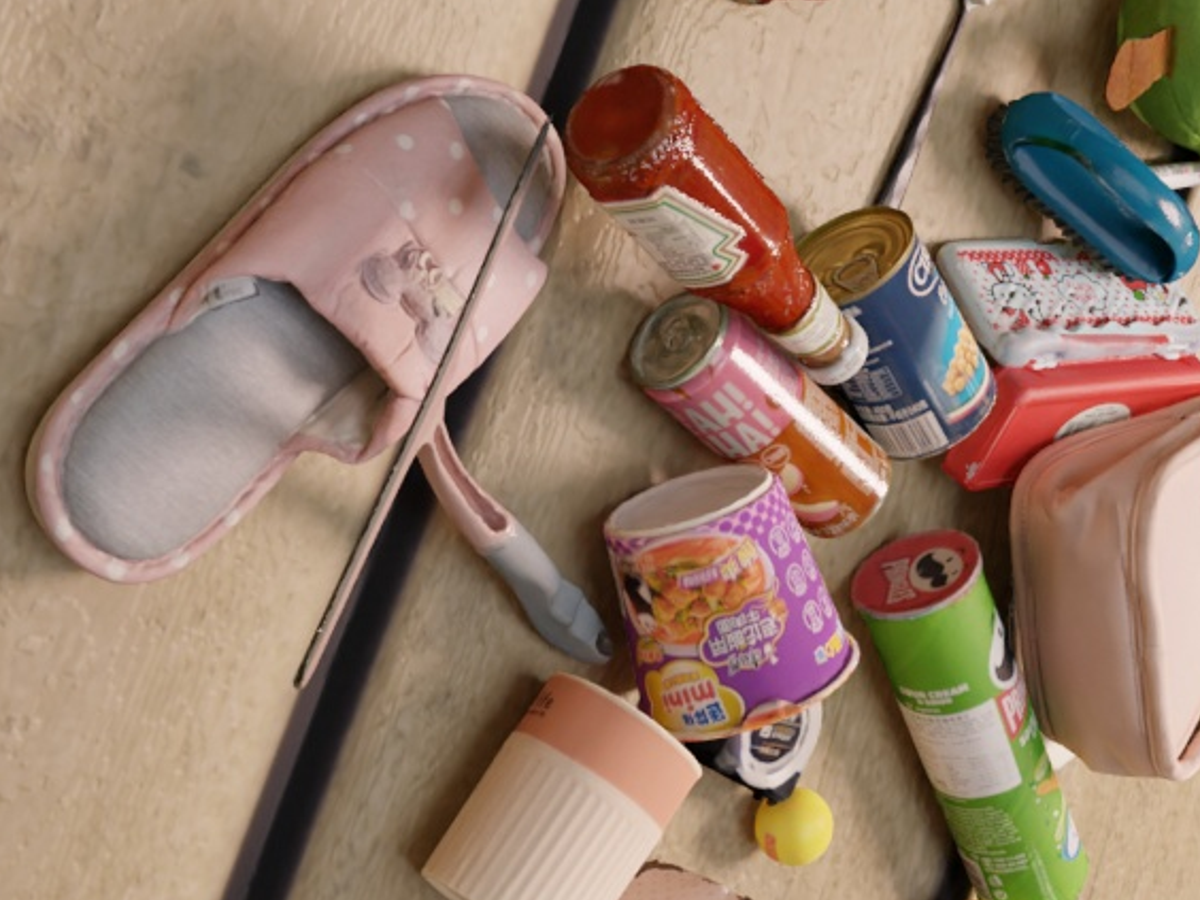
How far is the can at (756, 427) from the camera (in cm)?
94.1
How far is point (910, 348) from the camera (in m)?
0.94
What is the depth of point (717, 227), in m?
0.81
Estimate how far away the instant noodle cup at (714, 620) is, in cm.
90.4
